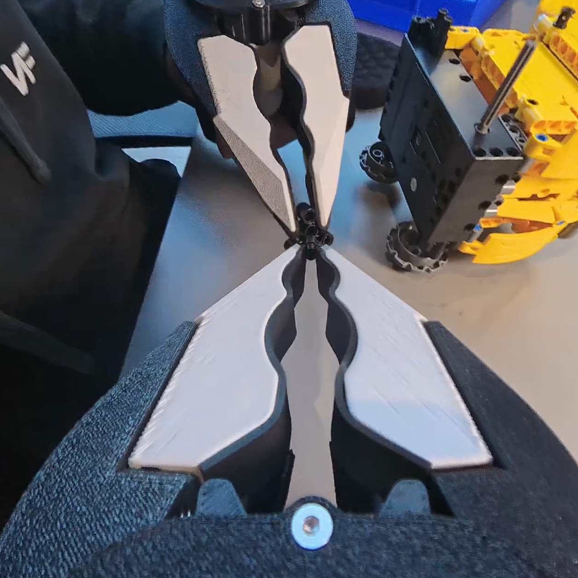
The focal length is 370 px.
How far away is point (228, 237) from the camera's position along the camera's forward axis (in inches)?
9.96

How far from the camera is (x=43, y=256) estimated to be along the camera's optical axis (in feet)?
0.65

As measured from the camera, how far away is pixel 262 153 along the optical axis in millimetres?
168

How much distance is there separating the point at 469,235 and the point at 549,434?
0.491 feet

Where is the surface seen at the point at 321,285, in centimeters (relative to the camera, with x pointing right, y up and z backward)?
(1.3, 0.1, -13.6)

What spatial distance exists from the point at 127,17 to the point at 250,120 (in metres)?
0.20

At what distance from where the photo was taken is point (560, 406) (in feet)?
0.59

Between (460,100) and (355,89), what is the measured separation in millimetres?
191

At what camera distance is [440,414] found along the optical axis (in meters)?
0.07

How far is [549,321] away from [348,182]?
0.17 m

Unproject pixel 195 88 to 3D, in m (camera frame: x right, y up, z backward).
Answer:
(-0.041, 0.093, -0.174)

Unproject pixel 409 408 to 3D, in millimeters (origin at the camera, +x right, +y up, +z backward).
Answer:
(24, -23, -72)

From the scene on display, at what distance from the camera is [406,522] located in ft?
0.17

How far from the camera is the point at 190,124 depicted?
45.2cm

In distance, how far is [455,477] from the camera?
60 millimetres

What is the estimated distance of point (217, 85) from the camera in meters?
0.17
